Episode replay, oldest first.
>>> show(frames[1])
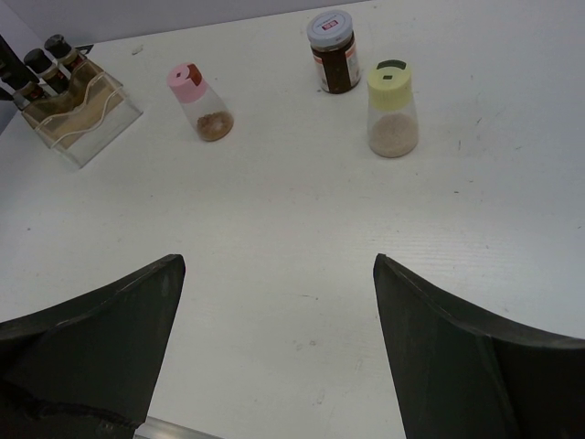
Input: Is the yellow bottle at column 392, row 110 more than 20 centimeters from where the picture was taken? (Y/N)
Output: Y
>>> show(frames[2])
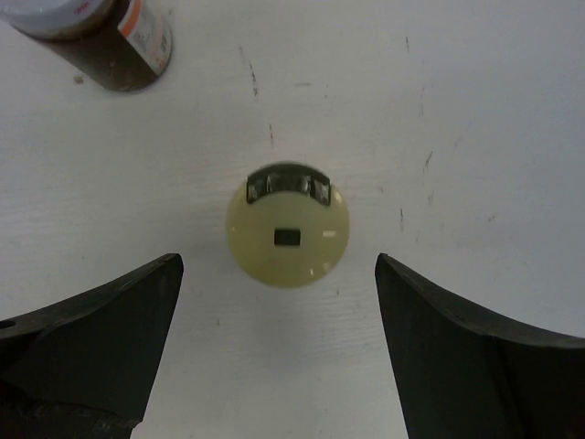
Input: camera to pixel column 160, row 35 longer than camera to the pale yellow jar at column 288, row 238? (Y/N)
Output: Y
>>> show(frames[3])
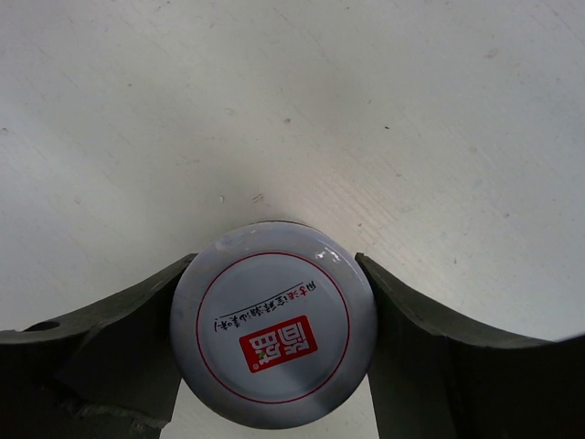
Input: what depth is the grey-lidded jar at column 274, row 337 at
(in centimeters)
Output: 10.1
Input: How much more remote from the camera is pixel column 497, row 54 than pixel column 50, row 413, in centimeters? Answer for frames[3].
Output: 13.5
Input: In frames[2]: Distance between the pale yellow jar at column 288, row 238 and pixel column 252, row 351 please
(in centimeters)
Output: 13.7
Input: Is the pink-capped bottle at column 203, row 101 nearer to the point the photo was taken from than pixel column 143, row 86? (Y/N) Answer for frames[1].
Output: Y
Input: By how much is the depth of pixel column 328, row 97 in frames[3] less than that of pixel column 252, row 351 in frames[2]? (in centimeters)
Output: 4.4
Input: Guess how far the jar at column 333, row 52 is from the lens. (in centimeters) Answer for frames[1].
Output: 47.8
